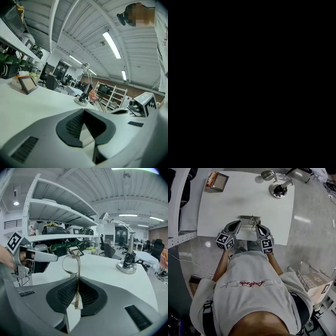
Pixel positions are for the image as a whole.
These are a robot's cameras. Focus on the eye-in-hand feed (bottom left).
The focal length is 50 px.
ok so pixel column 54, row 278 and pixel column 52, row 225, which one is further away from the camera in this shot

pixel column 52, row 225

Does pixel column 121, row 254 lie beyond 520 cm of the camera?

no

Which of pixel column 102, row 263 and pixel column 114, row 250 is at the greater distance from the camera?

pixel column 114, row 250

